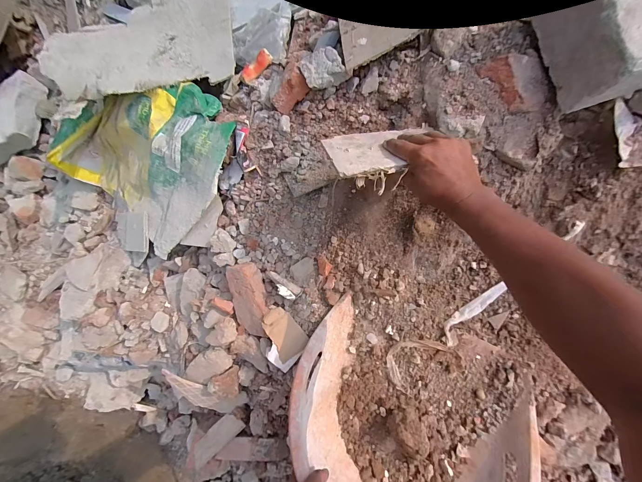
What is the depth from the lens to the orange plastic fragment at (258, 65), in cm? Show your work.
Opposite edges: (269, 52), (242, 80)
Actual size across the view ~ 8.3 cm
Size in the image = sqrt((269 - 242)**2 + (80 - 52)**2) = 39 px
Focal length ~ 280 px
Distance from the camera = focal length * actual size / size in the image = 280 * 8.3 / 39 = 59.6 cm
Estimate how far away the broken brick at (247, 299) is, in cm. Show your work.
Opposite edges: (241, 263), (259, 336)
Actual size across the view ~ 15.7 cm
Size in the image = sqrt((259 - 241)**2 + (336 - 263)**2) = 75 px
Distance from the camera = focal length * actual size / size in the image = 280 * 15.7 / 75 = 58.6 cm
